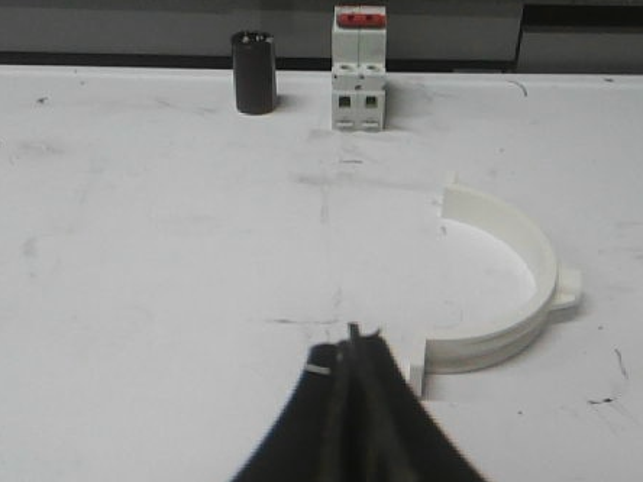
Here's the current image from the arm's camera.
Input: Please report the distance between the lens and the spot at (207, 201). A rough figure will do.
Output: approximately 42 centimetres
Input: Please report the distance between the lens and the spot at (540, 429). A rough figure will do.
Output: approximately 29 centimetres
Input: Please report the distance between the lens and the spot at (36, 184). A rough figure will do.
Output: approximately 44 centimetres
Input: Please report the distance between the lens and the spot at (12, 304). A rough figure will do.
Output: approximately 35 centimetres
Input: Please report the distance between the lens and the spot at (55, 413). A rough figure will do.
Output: approximately 30 centimetres
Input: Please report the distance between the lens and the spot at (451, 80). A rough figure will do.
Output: approximately 54 centimetres
